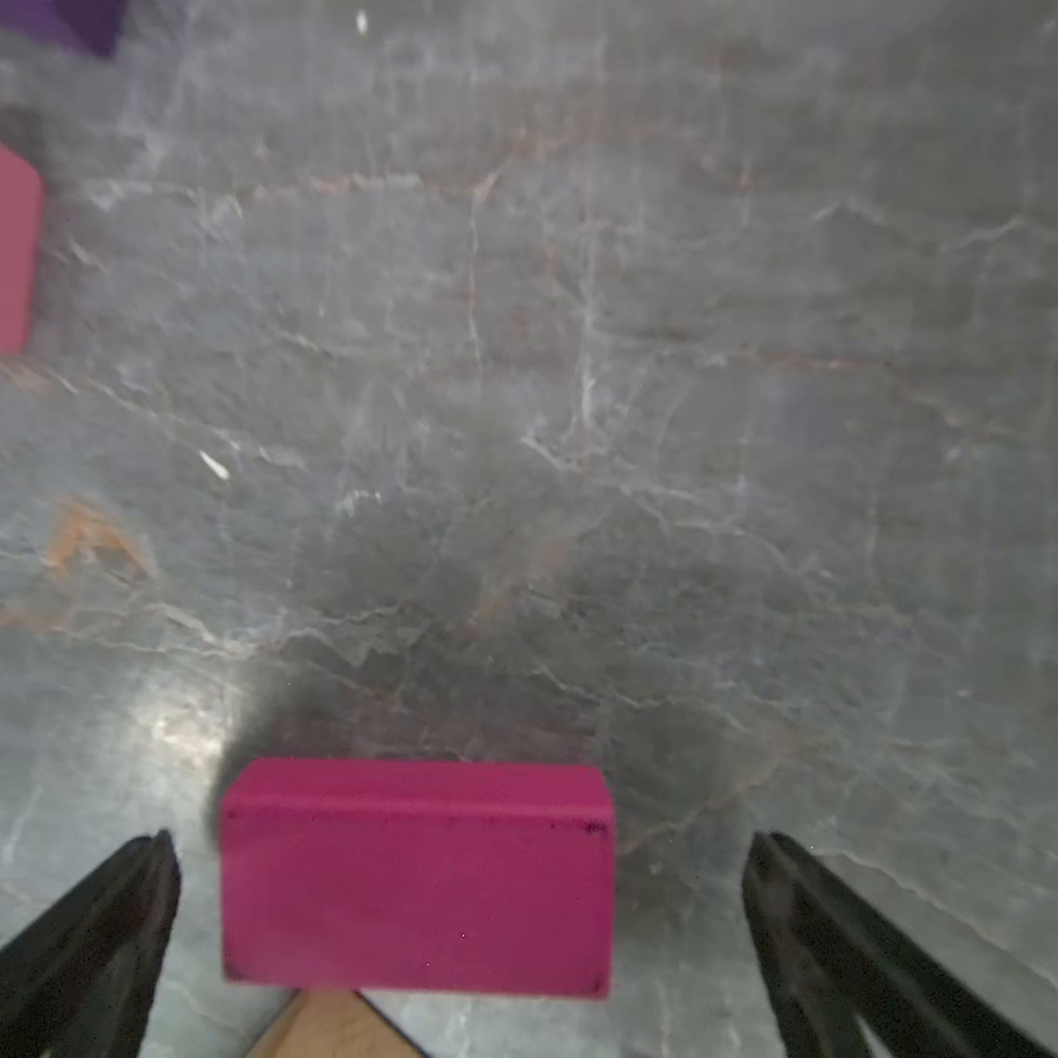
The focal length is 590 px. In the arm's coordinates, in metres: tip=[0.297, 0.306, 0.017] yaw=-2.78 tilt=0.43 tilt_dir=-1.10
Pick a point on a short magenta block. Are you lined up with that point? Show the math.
Short magenta block: at (415, 879)
Where the gripper would land: (464, 864)
Gap right in the picture ≈ -0.007 m
Gap up in the picture ≈ 0.002 m
Picture right, in the arm's axes = (cos(yaw), sin(yaw)) = (cos(-2.78), sin(-2.78)) = (-0.935, -0.354)
Picture up, in the arm's axes = (-sin(yaw), cos(yaw)) = (0.354, -0.935)
Move = gap right × picture right + gap up × picture up = -0.007 × (-0.935, -0.354) + 0.002 × (0.354, -0.935) = (0.007, 0.001) m
New position = tip + move = (0.297, 0.306) + (0.007, 0.001) = (0.304, 0.307) m
Distance to move = √(0.007² + 0.001²) = 0.007 m
Lined up (within 0.02 m)? 0.007 < 0.02, so yes
